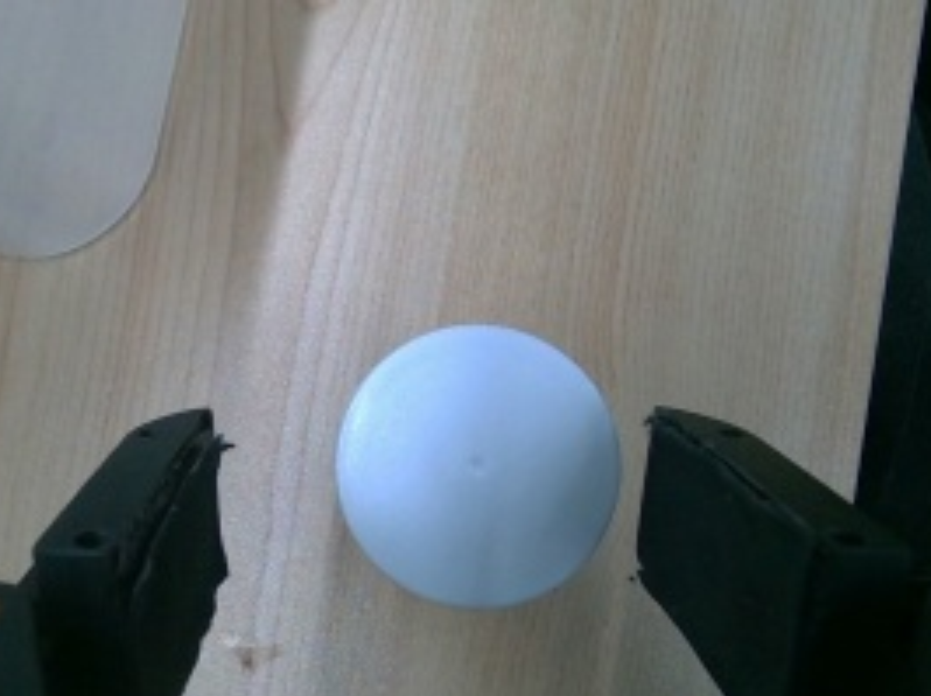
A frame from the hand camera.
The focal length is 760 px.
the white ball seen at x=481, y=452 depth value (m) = 0.109
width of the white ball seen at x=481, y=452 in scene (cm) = 4.0
